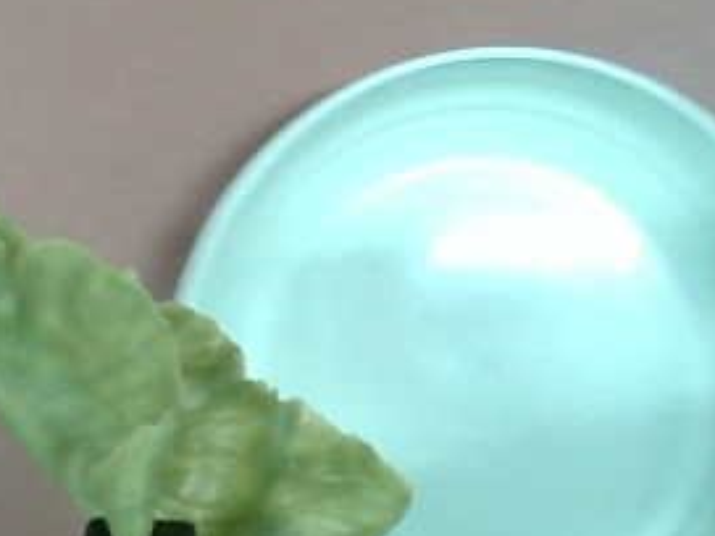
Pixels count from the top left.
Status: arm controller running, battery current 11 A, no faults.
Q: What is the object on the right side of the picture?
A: A round, pale turquoise plate
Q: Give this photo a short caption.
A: Leafy greens beside a shiny dish
Q: whats closer to the camera the lettuce at (x=145, y=424) or the spot at pixel (x=156, y=203)
Tell me briefly.
A: I'd say the lettuce at (x=145, y=424).
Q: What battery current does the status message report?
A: 11 A
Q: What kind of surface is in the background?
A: It is a plain, brownish-grey surface.
